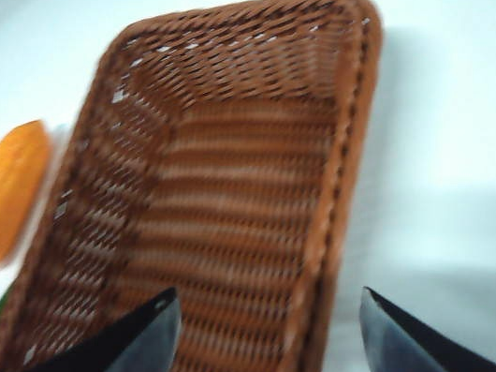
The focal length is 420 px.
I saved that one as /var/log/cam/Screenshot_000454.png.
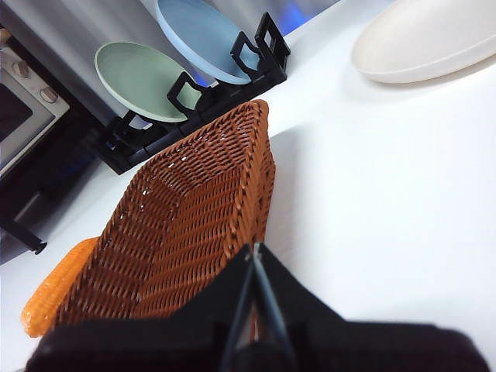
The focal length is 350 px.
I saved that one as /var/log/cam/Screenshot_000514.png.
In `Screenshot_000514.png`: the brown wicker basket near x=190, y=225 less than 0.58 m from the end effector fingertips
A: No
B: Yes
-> B
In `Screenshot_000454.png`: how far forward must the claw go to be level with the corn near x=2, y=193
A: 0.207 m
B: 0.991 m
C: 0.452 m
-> A
